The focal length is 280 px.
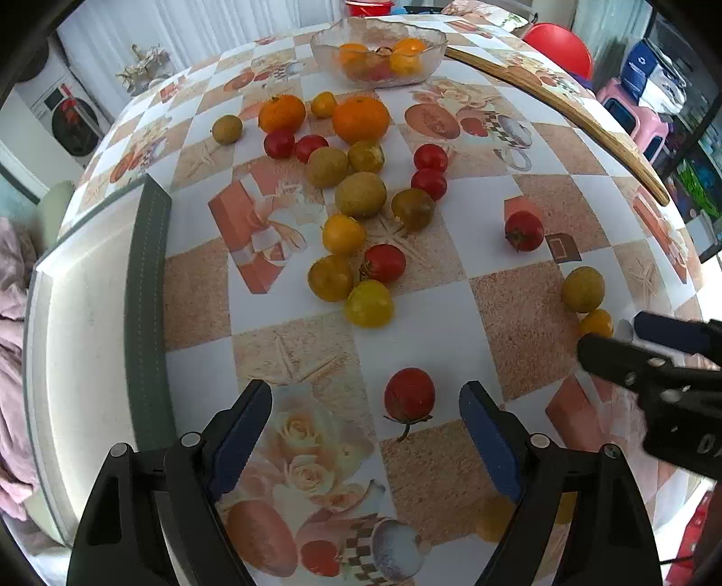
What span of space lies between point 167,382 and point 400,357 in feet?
0.433

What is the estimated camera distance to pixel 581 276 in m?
0.115

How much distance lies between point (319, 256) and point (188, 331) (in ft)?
0.293

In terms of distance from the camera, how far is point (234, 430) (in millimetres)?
75

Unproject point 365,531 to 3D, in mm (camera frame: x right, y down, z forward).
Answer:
(1, 109, 104)

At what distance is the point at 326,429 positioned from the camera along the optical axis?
0.396 feet

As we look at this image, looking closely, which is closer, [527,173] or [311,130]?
[527,173]

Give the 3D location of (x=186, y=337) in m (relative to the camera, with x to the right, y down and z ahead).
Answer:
(-0.104, 0.017, 0.139)

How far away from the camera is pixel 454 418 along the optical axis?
118 millimetres

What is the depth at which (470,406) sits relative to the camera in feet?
0.313

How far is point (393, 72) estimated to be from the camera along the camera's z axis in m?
0.170

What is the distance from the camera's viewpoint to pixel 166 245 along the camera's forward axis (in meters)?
0.159

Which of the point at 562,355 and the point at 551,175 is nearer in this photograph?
the point at 562,355

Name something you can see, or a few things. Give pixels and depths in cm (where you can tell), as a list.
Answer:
- grey-green edge strip [146,306]: 12.5 cm
- table [532,297]: 13.2 cm
- pink blanket [13,360]
- small whitish ornament [142,67]

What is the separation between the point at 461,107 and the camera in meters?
0.182

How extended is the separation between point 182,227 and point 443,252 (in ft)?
0.575

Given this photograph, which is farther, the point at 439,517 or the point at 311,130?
the point at 311,130

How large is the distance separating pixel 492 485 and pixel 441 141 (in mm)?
217
